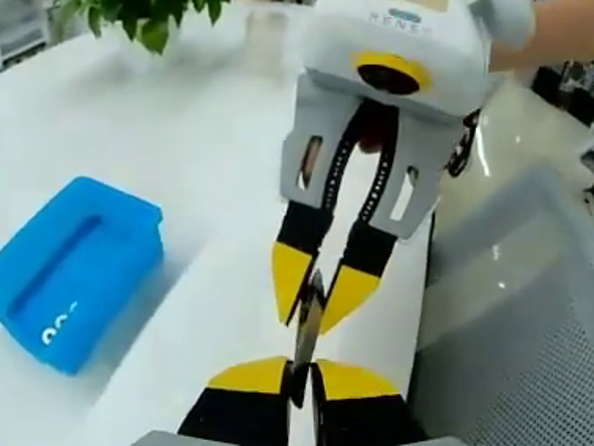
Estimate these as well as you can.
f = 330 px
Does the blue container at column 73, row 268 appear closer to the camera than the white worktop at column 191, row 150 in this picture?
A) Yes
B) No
A
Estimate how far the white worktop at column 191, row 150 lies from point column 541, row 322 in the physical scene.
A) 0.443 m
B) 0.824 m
A
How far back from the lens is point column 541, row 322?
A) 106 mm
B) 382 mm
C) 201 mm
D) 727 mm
C
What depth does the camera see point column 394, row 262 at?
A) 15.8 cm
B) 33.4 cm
B
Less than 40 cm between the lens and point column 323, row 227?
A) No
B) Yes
B
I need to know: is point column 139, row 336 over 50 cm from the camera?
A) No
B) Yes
A
